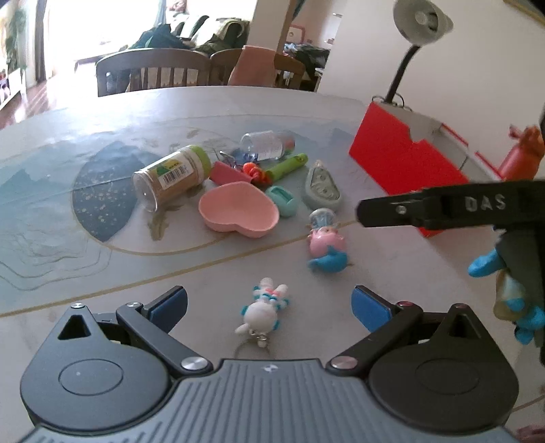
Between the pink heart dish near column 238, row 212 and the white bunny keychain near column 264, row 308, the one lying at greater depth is the pink heart dish.
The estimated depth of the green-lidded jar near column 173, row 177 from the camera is 22.9 centimeters.
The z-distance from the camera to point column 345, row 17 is 88.7 centimeters.
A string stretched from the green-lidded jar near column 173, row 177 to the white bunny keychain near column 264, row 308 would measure 14.7 centimeters.
